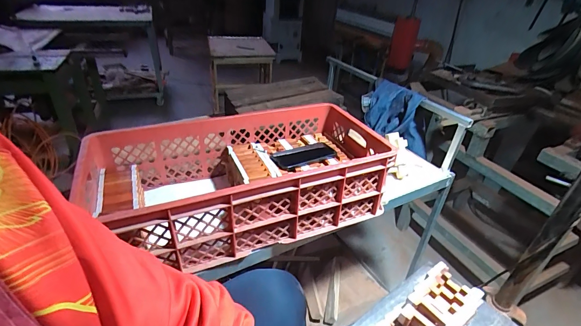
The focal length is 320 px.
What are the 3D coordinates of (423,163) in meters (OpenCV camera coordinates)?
(0.416, 0.001, 1.001)

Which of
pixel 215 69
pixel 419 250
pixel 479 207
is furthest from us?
pixel 215 69

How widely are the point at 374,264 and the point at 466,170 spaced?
772 mm

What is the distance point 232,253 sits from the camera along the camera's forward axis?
2.182 feet

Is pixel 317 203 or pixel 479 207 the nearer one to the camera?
pixel 317 203

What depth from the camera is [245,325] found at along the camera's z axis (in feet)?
1.092

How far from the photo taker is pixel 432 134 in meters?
1.507

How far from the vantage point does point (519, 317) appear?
801 mm

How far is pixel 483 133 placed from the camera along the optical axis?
1323mm

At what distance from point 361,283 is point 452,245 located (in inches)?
19.83

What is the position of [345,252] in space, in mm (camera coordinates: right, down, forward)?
(246, 401, 1442)

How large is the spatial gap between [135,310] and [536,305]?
199.0 cm

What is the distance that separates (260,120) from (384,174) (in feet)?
1.154

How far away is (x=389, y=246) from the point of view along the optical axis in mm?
1695

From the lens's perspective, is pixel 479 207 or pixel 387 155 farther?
pixel 479 207

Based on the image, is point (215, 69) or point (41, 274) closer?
point (41, 274)

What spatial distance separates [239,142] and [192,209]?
1.122 ft

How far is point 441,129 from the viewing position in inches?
57.64

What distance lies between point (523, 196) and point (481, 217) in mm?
802

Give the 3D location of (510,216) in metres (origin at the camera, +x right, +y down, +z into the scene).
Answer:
(1.268, 0.310, 1.852)

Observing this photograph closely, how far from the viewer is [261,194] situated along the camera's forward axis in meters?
0.610

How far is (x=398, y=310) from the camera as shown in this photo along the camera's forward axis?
50.0cm

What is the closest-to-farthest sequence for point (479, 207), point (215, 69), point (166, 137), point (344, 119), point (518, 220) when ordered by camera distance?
point (166, 137) < point (344, 119) < point (518, 220) < point (479, 207) < point (215, 69)
